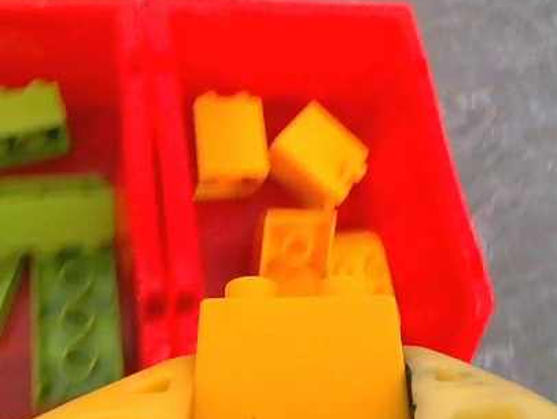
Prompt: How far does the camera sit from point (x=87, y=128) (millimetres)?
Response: 265 millimeters

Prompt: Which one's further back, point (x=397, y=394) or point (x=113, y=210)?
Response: point (x=113, y=210)

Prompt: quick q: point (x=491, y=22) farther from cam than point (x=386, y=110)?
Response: yep

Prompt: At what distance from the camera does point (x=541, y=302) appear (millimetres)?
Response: 303 millimeters

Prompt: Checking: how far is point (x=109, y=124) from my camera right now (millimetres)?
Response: 268 millimeters

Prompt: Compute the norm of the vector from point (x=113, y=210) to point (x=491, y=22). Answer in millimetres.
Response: 286 millimeters

